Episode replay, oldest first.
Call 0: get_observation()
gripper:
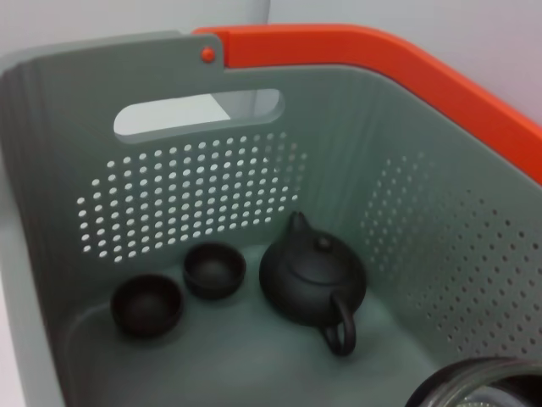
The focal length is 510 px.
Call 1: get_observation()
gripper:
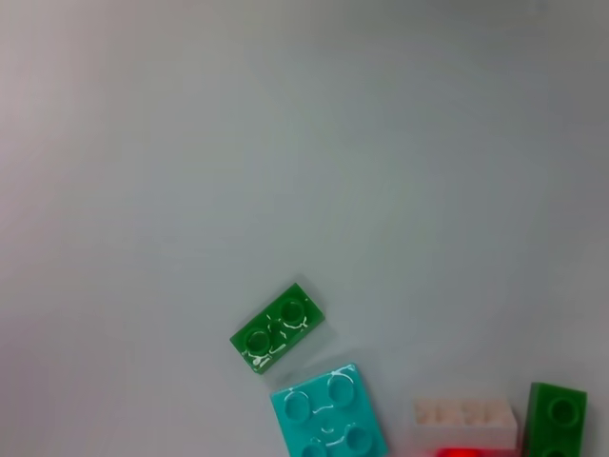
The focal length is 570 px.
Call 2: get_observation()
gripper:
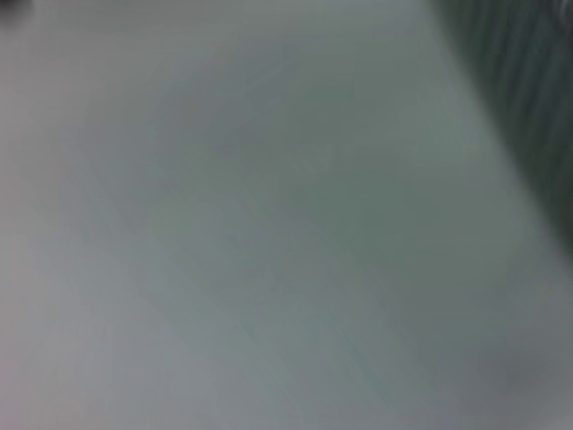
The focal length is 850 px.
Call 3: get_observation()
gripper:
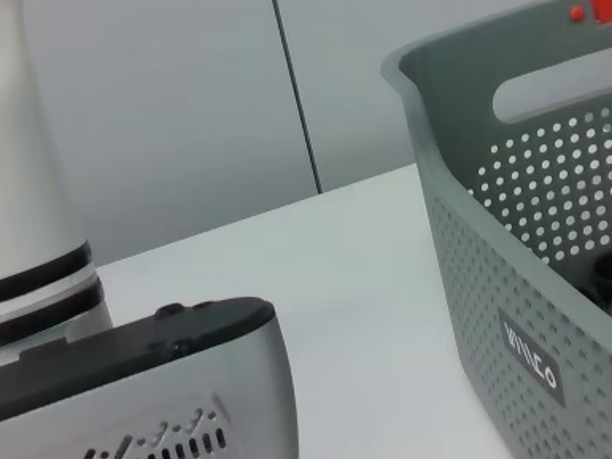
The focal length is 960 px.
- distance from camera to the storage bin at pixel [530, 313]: 389 mm
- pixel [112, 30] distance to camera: 817 mm
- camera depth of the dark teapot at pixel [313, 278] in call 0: 371 mm
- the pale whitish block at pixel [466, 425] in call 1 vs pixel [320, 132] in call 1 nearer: the pale whitish block at pixel [466, 425] in call 1
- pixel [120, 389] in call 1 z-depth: 210 mm
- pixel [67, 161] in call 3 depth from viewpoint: 859 mm
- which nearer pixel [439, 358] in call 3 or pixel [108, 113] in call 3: pixel [439, 358] in call 3
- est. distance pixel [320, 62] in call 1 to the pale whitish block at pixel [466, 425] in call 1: 148 mm
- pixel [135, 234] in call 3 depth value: 899 mm
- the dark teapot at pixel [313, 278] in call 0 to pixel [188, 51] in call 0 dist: 177 mm
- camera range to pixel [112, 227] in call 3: 893 mm
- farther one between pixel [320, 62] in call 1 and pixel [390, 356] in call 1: pixel [320, 62] in call 1
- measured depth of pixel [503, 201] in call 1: 214 mm
